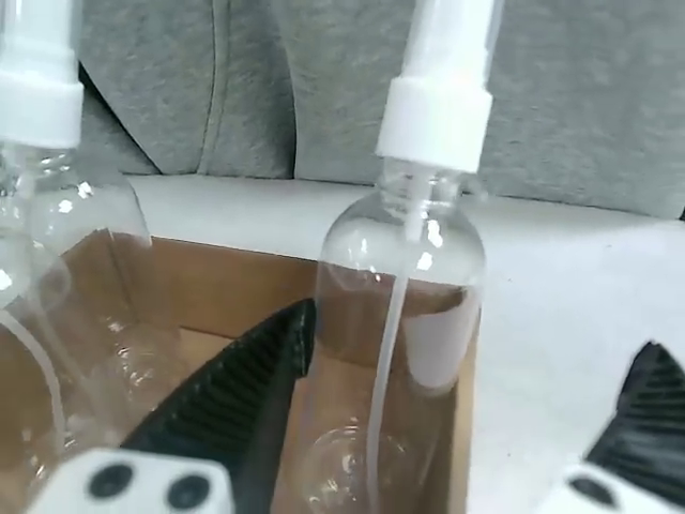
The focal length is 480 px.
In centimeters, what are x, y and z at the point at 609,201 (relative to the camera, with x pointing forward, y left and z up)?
(29.6, -15.7, 3.4)

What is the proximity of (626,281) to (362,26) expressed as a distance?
0.199 meters

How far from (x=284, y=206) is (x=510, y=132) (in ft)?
0.510

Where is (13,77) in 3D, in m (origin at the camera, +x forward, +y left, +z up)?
(0.122, 0.086, 0.046)

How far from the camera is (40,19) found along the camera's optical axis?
121 mm

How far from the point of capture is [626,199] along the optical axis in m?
0.293

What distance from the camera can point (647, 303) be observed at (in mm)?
257

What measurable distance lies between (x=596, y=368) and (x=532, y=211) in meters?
0.138

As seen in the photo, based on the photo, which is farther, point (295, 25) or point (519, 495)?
point (295, 25)

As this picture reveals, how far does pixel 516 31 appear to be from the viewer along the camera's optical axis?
9.24 inches

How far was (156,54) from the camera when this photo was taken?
10.42 inches

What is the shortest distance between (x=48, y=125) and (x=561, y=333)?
22.7cm

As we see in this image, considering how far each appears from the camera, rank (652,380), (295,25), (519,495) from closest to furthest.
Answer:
(652,380) < (519,495) < (295,25)

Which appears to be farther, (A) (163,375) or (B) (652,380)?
(A) (163,375)

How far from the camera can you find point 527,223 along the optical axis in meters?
0.322

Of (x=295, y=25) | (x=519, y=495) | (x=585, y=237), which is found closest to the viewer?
(x=519, y=495)

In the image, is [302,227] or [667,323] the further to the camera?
[302,227]

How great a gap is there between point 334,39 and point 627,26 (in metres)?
0.137

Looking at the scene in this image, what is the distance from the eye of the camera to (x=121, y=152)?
34.3cm

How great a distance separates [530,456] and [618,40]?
193 millimetres

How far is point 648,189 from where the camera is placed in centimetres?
28.6

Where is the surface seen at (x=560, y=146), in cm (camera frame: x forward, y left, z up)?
(27.0, -11.6, 6.2)

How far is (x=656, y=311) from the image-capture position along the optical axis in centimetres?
25.1
